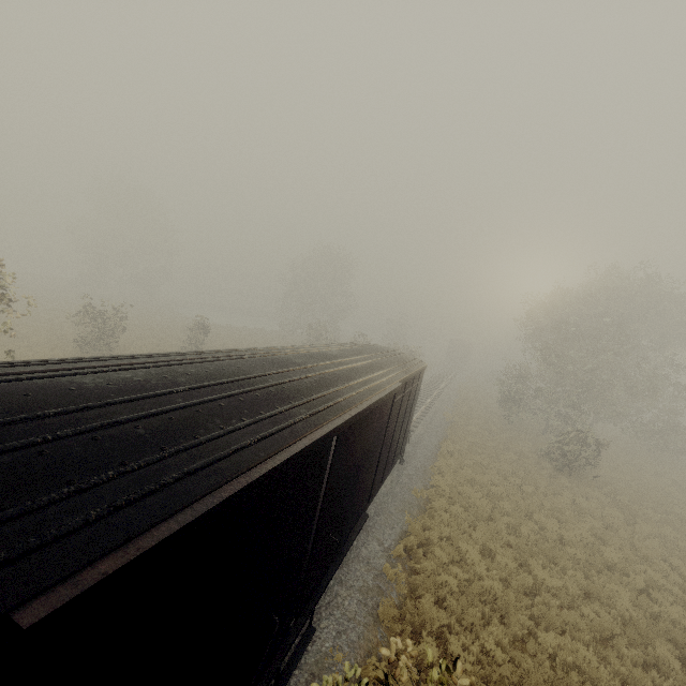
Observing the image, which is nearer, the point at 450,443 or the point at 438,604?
the point at 438,604

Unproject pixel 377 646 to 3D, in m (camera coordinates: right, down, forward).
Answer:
(0.72, 6.30, 7.11)

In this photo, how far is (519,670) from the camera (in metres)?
6.98

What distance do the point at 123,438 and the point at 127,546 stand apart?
3.25 ft

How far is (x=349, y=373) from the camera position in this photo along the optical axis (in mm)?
7297

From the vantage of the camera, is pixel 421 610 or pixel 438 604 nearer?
pixel 421 610

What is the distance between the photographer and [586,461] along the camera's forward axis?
64.9 feet

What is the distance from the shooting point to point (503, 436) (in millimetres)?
24344

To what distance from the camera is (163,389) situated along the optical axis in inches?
144

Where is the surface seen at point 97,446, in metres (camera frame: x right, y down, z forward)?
(-1.77, 0.74, 2.47)

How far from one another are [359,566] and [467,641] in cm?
284

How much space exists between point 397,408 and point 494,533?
633cm

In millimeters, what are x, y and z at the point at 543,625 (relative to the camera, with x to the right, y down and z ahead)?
(5104, 7173, 8711)

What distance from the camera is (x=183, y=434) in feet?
9.85

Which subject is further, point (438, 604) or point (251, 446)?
point (438, 604)

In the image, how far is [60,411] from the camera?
2646 millimetres

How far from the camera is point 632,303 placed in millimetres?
27453

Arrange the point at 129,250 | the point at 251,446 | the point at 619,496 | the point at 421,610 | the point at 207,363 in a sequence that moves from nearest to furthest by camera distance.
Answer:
the point at 251,446 → the point at 207,363 → the point at 421,610 → the point at 619,496 → the point at 129,250

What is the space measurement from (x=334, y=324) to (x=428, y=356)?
1221 inches

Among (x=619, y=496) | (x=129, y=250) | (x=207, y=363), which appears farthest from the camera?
(x=129, y=250)

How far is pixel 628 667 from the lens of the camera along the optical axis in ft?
25.8
